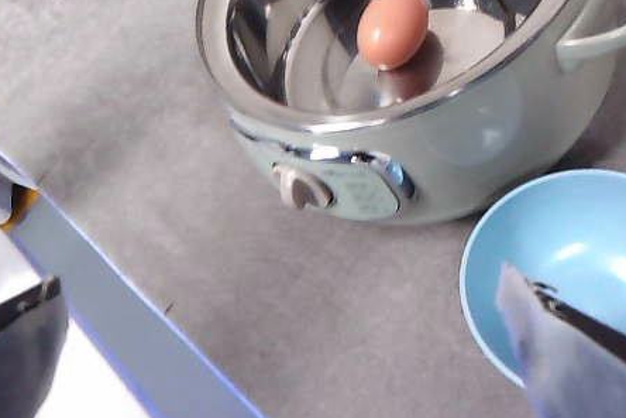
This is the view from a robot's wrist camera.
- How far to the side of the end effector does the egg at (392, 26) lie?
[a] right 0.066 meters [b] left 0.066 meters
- a
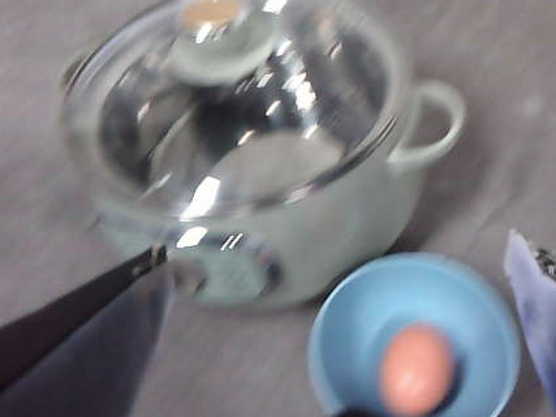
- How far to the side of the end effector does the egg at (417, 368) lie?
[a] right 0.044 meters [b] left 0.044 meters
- a
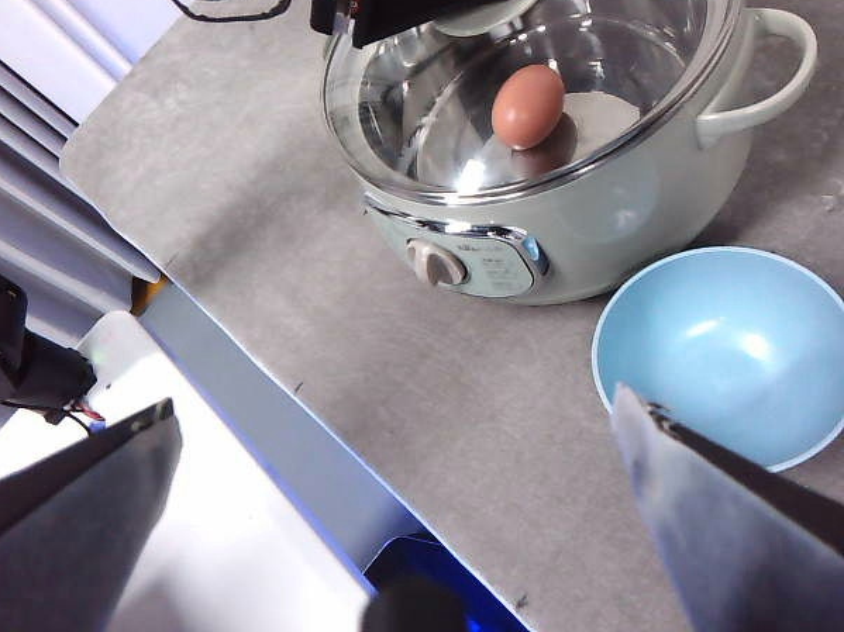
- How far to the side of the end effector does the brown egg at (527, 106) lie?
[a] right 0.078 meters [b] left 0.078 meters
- a
